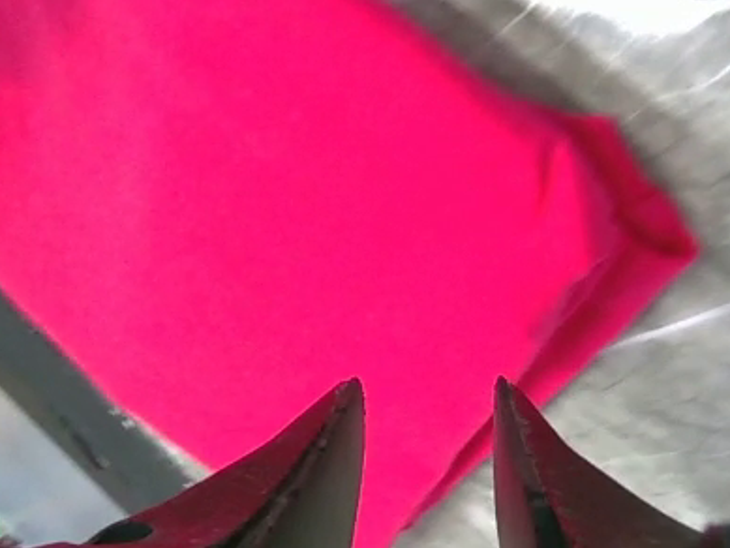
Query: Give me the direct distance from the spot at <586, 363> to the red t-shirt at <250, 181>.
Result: Roughly 102 mm
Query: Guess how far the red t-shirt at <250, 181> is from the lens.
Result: Roughly 208 mm
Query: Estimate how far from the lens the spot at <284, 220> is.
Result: Roughly 208 mm
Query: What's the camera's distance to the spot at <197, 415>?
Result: Roughly 276 mm
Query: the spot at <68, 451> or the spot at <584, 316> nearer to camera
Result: The spot at <584, 316>
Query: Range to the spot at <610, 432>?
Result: Roughly 200 mm
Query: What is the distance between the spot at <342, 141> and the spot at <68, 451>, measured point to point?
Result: Roughly 432 mm
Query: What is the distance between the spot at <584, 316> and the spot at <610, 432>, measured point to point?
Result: Roughly 48 mm
